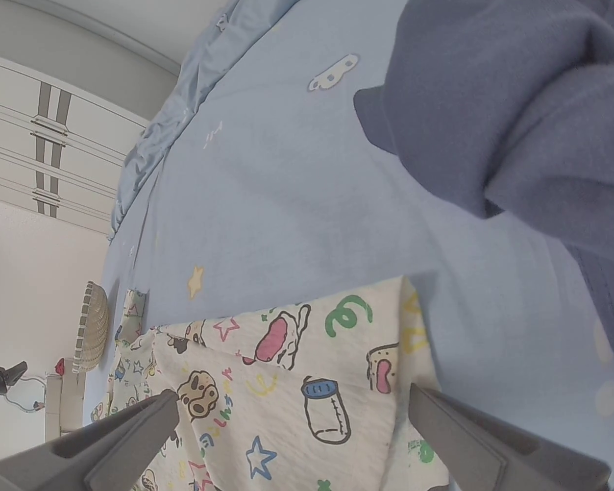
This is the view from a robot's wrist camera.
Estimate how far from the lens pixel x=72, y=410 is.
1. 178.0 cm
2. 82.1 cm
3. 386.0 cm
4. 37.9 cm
1
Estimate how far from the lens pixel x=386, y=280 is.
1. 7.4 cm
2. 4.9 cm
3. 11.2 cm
3
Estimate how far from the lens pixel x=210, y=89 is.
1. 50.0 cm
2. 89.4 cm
1
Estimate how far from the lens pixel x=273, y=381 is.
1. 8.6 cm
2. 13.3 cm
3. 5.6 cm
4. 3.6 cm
2
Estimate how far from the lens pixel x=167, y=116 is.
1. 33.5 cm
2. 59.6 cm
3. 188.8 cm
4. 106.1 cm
2
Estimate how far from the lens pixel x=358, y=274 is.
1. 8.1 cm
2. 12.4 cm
2
